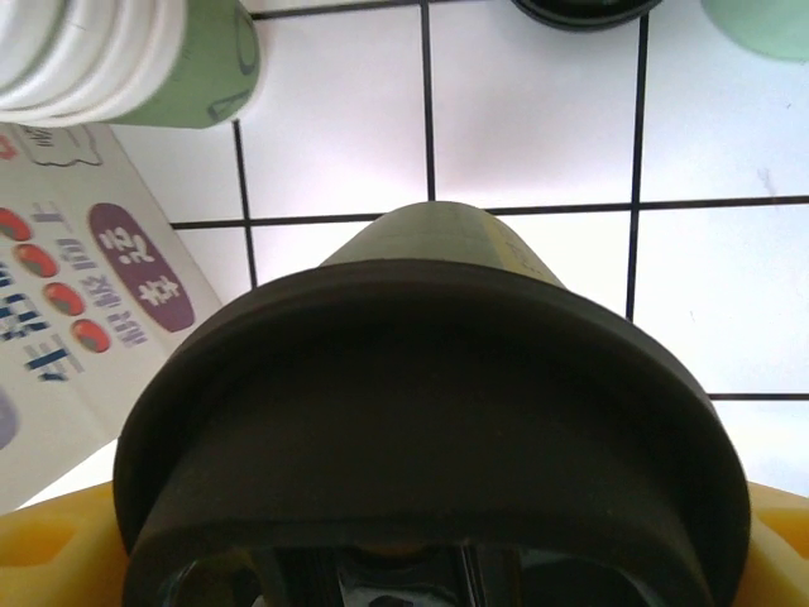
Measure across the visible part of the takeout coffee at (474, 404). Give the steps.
Actual span ≈ 6.9 cm
Endpoints: (135, 404), (711, 404)
Span in the image = 711 − 135 = 576 px
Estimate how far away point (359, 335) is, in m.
0.058
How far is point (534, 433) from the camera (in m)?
0.049
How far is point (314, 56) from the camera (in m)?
0.245
